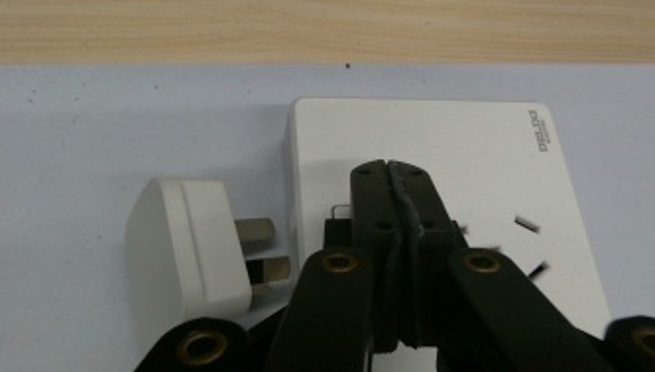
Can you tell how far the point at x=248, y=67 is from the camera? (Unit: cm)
approx. 15.5 centimetres
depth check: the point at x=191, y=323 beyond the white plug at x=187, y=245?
no
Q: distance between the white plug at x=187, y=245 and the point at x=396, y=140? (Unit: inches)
approx. 2.5 inches
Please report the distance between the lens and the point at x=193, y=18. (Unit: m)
approx. 0.186 metres
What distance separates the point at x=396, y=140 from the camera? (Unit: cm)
approx. 12.4 centimetres
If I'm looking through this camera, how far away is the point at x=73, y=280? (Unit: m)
approx. 0.121 metres
